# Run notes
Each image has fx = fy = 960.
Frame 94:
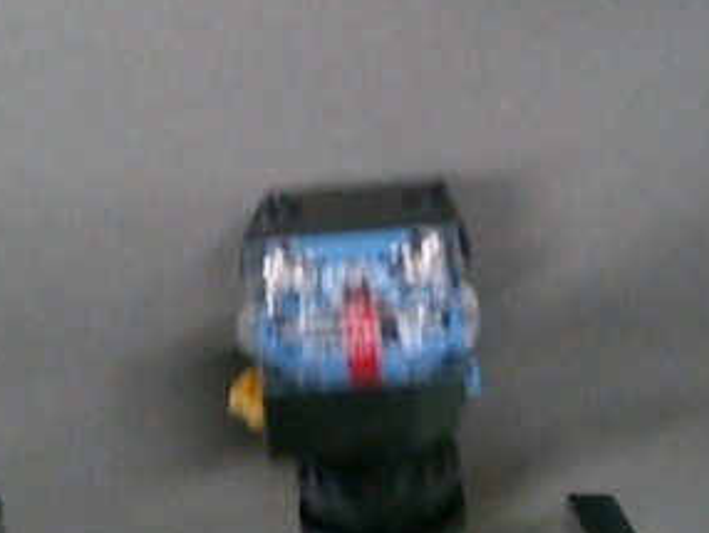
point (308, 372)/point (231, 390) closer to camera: Point (308, 372).
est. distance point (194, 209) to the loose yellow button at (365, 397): 4.6cm.
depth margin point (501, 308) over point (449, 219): 2.6cm.
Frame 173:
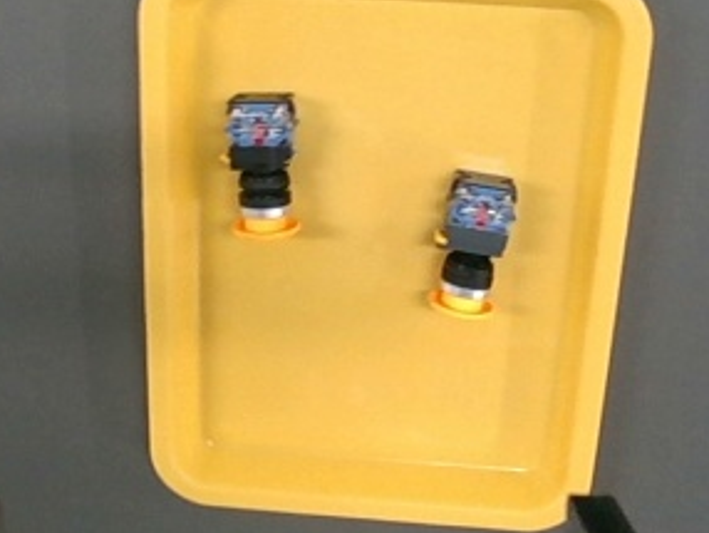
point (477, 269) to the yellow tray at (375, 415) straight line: 12.8cm.
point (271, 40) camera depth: 51.8cm.
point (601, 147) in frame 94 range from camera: 16.3cm.
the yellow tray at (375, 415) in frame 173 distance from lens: 60.1cm.
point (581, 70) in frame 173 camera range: 51.6cm.
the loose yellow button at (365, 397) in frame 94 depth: 14.9cm.
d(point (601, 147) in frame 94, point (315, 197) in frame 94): 4.9cm.
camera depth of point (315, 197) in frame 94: 16.4cm.
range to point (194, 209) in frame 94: 16.7cm.
